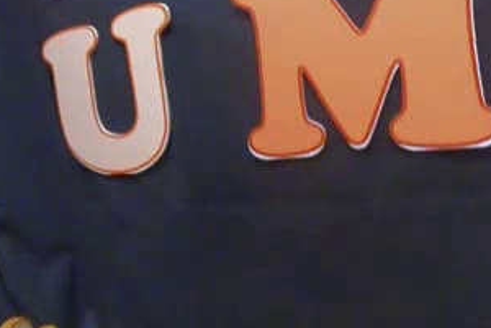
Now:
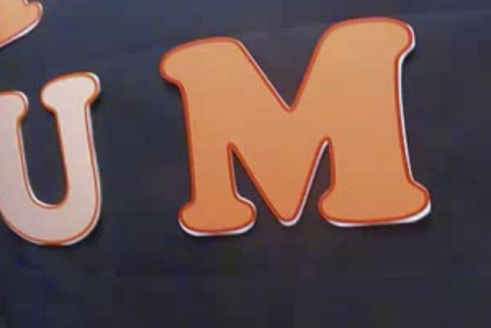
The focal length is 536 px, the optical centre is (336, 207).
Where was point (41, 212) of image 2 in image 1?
[109, 141]
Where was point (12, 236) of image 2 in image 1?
[78, 168]
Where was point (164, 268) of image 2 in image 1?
[231, 195]
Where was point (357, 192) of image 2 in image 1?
[429, 115]
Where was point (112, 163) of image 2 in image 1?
[181, 90]
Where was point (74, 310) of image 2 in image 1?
[139, 242]
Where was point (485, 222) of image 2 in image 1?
out of view
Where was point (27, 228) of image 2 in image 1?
[93, 159]
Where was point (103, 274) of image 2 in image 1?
[169, 203]
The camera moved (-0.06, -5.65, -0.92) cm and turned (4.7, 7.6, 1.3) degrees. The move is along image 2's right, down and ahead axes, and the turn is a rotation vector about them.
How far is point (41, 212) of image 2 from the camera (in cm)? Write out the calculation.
Same point in image 1: (109, 141)
Lens distortion: too large to triangulate
Depth by eye ~ 83.8 cm
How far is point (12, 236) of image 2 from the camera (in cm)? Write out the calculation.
Same point in image 1: (78, 168)
Lens distortion: too large to triangulate
Depth by eye ~ 86.3 cm
